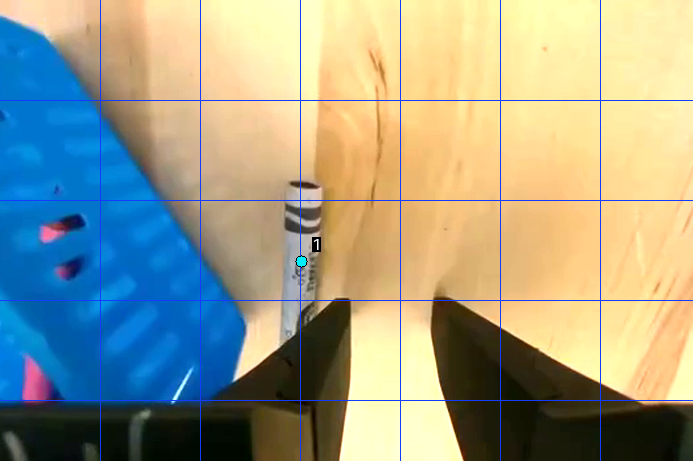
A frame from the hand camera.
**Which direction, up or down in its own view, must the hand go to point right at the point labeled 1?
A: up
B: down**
A

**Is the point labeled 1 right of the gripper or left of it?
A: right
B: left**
B

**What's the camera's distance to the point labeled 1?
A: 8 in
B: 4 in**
B

